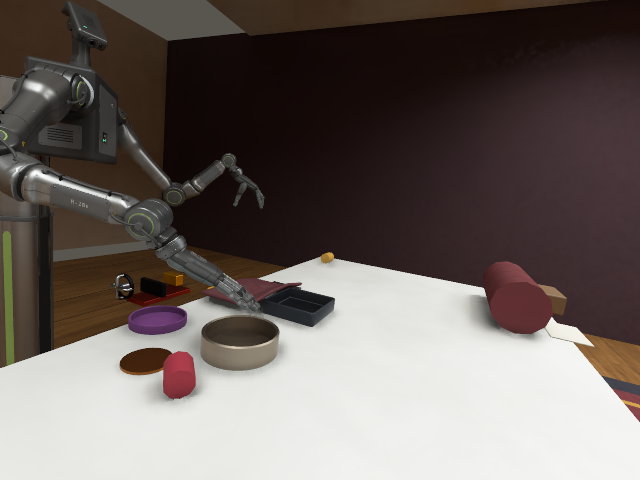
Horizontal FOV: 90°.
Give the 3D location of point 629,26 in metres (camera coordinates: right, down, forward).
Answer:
(2.859, -1.972, 2.973)

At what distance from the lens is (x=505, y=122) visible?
3.431m

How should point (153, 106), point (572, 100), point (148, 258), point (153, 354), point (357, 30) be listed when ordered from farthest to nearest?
1. point (153, 106)
2. point (148, 258)
3. point (357, 30)
4. point (572, 100)
5. point (153, 354)

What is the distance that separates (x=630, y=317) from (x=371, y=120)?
3.398m

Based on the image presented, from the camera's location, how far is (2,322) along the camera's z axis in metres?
1.115

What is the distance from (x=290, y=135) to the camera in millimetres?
4455

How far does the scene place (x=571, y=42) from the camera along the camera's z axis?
3.151 m

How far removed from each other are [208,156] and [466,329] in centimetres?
485.0

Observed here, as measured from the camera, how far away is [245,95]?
4686mm

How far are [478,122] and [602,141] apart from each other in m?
1.133

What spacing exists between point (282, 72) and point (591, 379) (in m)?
4.629

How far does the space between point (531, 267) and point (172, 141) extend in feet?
17.794

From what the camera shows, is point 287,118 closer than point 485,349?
No

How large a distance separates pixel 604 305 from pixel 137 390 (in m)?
4.166

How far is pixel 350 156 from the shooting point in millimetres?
4142

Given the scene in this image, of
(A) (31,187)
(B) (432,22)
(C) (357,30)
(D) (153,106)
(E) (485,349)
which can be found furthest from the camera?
(D) (153,106)

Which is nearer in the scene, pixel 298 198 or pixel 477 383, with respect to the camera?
pixel 477 383

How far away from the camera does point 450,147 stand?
3666 mm

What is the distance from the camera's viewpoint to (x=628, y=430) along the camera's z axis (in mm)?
633

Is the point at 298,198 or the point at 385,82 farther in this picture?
the point at 298,198

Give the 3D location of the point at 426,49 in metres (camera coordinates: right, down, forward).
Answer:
(1.215, -2.174, 3.672)

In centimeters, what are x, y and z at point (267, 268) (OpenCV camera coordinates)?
(-73.3, 39.8, 449.6)

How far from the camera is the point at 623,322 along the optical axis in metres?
3.188
